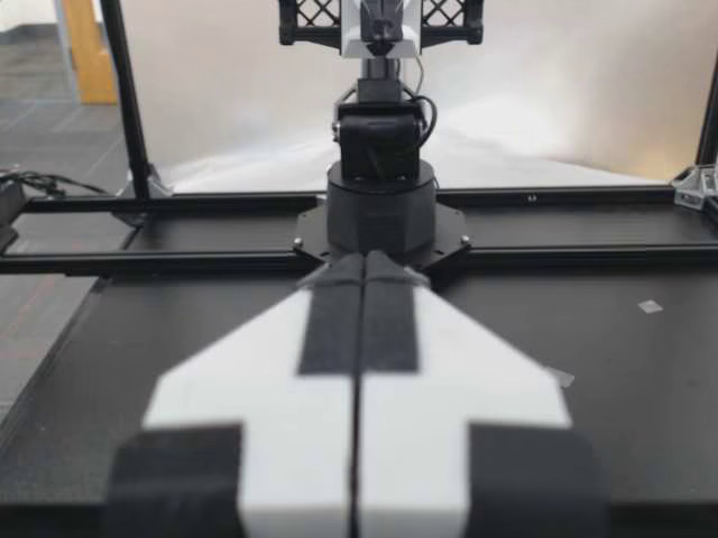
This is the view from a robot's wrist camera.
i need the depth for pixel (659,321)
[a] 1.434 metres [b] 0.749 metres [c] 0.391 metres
b

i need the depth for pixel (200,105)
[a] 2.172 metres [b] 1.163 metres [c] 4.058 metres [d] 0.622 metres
b

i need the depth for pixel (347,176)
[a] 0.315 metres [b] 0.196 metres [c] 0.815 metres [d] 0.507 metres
c

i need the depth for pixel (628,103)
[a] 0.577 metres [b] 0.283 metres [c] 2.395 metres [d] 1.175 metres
d

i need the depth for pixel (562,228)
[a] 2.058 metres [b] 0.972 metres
b

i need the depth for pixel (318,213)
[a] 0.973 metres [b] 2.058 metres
a

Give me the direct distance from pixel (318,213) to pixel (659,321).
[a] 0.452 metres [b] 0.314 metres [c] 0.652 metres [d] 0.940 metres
a

